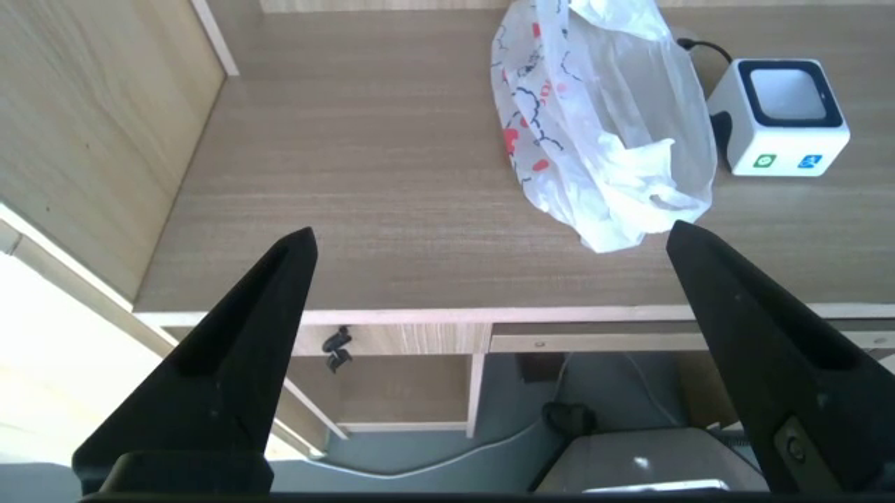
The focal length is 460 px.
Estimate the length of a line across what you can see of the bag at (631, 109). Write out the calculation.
Actual span ≈ 21.5 cm
Edge pixels: (506, 139), (700, 93)
Span in pixels = √((700 - 506)² + (139 - 93)²) = 199 px
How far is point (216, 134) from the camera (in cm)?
52.1
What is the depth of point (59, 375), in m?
0.497
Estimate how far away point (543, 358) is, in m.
1.137
